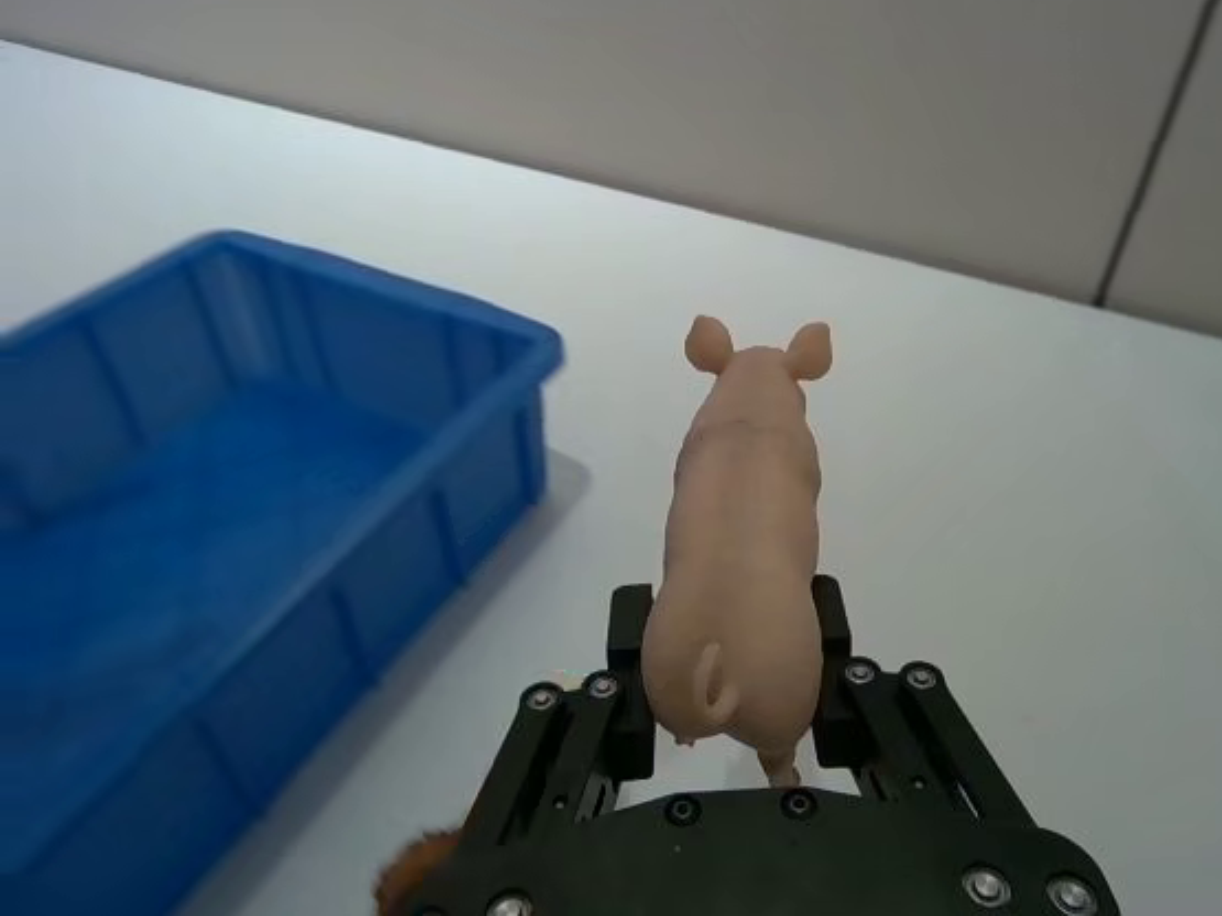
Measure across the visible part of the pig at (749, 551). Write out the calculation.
Physical size ≈ 2.8 cm
Endpoints: (665, 547), (817, 555)
Size in the image = √((817 − 665)² + (555 − 547)²) = 152 px
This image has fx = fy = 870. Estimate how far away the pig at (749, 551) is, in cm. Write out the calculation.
Distance from the camera = focal length × physical size / size in the image = 870 × 2.8 / 152 = 16.0 cm
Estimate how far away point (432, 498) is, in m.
0.28
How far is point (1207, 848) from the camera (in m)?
0.25
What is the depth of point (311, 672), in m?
0.25
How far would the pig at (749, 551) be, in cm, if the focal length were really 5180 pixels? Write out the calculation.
Distance from the camera = focal length × physical size / size in the image = 5180 × 2.8 / 152 = 95.4 cm
